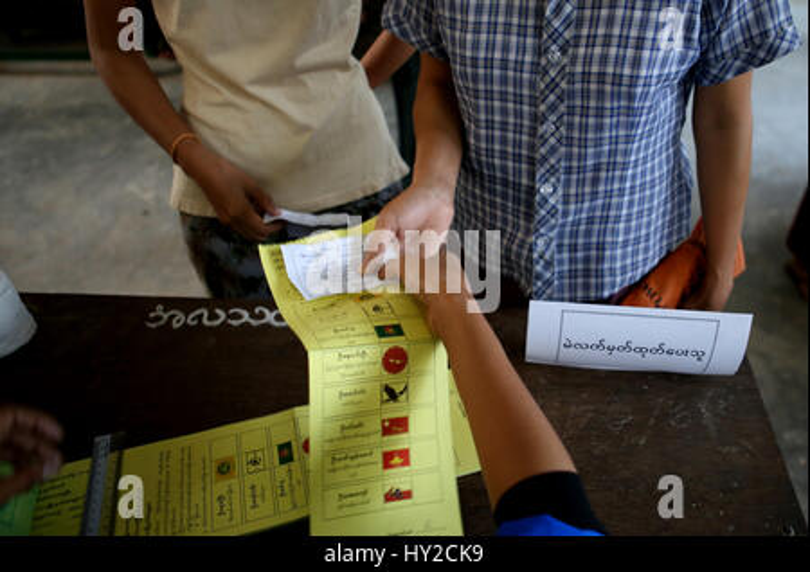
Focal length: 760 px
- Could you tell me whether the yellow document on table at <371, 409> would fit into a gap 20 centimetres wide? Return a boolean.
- true
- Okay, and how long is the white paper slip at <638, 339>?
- I'd put the white paper slip at <638, 339> at 25.5 centimetres.
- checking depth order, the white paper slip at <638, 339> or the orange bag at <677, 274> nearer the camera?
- The closer one is the white paper slip.
